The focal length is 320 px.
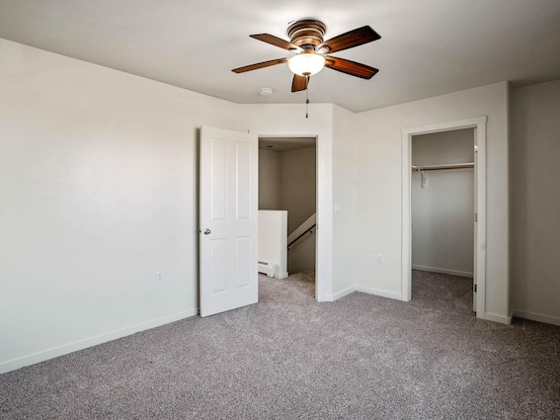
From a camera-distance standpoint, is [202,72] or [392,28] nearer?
[392,28]

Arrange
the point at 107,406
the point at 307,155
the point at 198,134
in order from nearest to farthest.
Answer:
the point at 107,406 → the point at 198,134 → the point at 307,155

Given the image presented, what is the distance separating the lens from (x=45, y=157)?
246 centimetres

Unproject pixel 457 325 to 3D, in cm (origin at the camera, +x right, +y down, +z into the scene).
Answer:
(173, 113, 321)

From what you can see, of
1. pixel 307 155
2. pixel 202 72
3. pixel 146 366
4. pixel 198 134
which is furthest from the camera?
pixel 307 155

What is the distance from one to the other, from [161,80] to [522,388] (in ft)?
12.4

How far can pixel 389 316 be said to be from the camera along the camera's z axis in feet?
11.3

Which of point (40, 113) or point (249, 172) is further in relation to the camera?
point (249, 172)

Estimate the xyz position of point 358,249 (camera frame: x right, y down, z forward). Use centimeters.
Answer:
(105, 53, 438)

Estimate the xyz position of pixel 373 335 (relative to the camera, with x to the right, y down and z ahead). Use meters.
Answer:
(0.85, 1.14, 2.96)

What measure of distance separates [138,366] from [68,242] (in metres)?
1.14

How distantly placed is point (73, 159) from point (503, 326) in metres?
4.22

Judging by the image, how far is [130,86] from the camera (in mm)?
2940

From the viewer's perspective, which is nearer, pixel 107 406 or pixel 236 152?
pixel 107 406

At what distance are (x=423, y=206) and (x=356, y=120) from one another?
2272 millimetres

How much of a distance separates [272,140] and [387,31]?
3.70 meters

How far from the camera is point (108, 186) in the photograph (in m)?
2.80

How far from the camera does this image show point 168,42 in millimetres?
2356

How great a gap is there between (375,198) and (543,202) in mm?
1671

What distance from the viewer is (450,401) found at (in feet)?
6.58

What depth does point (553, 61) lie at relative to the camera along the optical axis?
2825 millimetres

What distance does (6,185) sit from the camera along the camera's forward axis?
2281 mm

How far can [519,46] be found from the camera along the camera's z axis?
2514 millimetres
